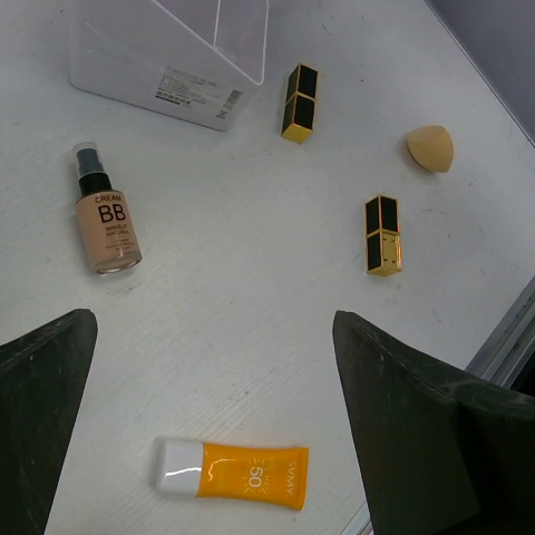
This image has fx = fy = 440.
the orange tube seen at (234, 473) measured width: 0.034m.
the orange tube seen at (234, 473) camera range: 0.305m.
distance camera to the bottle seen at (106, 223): 0.303m.
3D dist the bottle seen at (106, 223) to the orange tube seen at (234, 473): 0.196m.
